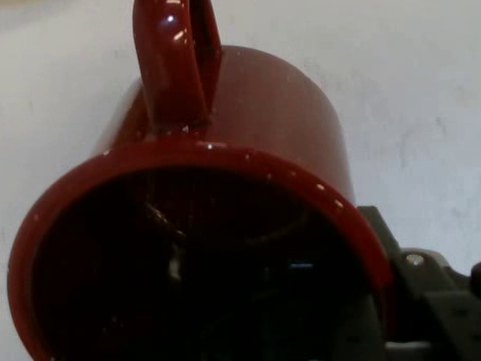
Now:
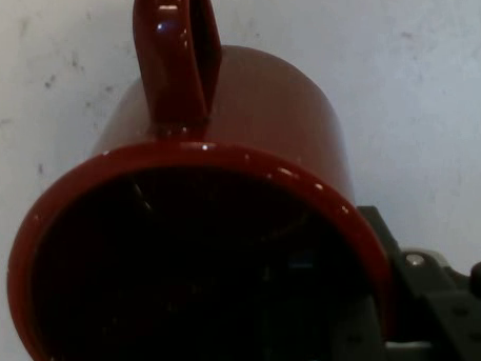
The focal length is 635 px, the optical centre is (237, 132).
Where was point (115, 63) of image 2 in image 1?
hidden
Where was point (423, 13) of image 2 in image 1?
[474, 195]
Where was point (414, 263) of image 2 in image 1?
on the gripper
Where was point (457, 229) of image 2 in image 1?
out of view
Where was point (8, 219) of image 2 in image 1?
hidden
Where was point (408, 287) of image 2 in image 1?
on the gripper
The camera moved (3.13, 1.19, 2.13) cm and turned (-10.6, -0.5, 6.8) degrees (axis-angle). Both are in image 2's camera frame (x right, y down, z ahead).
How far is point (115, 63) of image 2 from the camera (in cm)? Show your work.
In image 1: hidden, so can't triangulate
Depth ≈ 29.9 cm
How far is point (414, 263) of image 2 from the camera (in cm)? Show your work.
In image 1: it moves with the camera, so can't triangulate
Depth ≈ 13.8 cm
